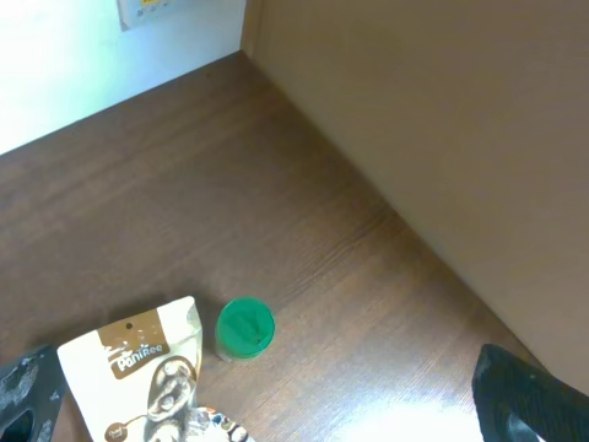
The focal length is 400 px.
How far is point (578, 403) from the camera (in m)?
0.066
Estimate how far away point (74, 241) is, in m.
0.538
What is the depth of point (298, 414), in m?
0.496
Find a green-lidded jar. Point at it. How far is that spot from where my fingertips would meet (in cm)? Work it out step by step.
Where the fingertips would meet: pixel (270, 366), depth ≈ 9.5 cm
Green-lidded jar: pixel (246, 321), depth ≈ 45.2 cm
Ahead = object depth - fingertip depth = 45.2 - 9.5 = 35.7 cm
Right of the fingertips ≈ -2.9 cm
Down from the fingertips ≈ 8.0 cm
Straight-line distance = √(ahead² + right² + down²) = √(35.7² + (-2.9)² + 8.0²) = 36.7 cm
